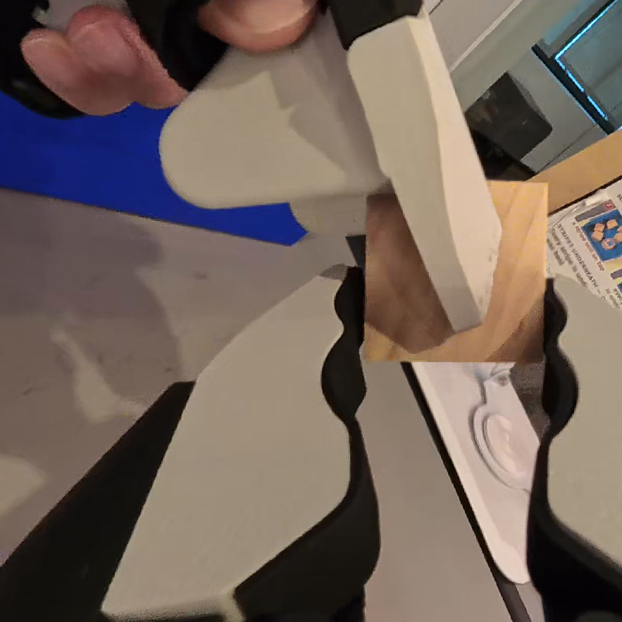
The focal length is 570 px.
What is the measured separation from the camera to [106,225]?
0.391m

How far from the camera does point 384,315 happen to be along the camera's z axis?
119 mm

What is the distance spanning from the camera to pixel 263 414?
0.291ft

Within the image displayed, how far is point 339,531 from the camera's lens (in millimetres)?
70

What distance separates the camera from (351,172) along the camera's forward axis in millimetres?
107

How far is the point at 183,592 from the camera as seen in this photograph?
6.6 centimetres

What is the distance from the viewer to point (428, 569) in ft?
1.220
